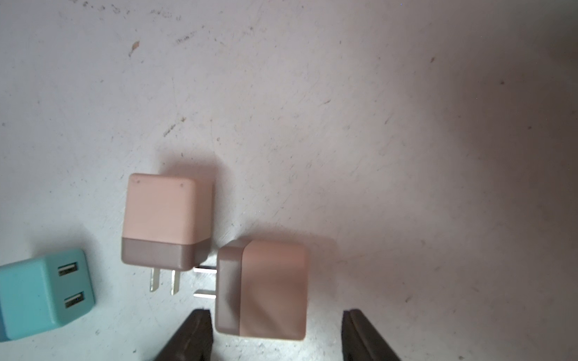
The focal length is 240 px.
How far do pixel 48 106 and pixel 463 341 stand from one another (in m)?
0.285

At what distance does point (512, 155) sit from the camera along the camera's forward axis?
125 mm

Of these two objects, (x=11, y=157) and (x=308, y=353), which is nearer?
(x=308, y=353)

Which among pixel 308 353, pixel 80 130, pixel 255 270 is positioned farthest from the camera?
pixel 80 130

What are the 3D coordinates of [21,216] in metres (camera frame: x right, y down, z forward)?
(-0.183, 0.023, 0.154)

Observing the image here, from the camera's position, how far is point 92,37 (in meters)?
0.154

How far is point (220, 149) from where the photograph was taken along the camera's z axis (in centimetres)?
14.1

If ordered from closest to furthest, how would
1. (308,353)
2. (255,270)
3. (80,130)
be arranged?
(255,270) < (308,353) < (80,130)

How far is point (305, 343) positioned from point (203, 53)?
0.171 m

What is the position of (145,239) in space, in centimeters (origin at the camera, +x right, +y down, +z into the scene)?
(-7.4, 2.8, 11.7)

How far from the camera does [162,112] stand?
14.6cm

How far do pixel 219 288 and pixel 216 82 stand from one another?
109 mm

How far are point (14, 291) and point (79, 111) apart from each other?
0.346 feet

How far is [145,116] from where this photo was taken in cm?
14.7

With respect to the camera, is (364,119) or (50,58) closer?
(364,119)

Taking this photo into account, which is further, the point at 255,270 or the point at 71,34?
the point at 71,34

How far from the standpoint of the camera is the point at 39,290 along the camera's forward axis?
0.125 metres

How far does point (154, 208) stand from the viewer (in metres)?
0.118

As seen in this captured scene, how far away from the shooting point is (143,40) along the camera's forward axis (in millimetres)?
149

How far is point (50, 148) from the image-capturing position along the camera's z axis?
0.503ft

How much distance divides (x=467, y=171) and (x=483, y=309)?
0.222ft

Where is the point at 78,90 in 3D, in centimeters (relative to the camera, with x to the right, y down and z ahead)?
(-13.9, -5.5, 15.3)

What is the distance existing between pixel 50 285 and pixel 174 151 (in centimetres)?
9.7
